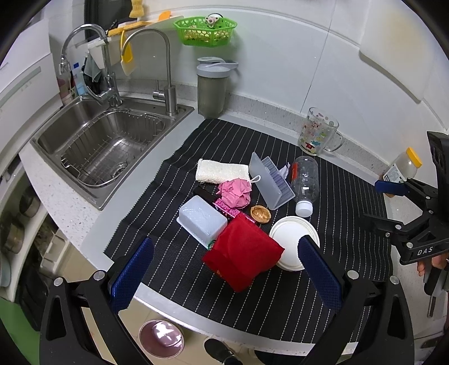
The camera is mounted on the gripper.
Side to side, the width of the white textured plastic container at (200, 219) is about 7.0 cm.
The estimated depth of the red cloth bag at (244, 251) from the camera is 24.1 cm.
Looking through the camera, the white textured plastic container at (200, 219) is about 24.7 cm away.
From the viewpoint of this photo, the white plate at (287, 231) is 27.9 cm away.
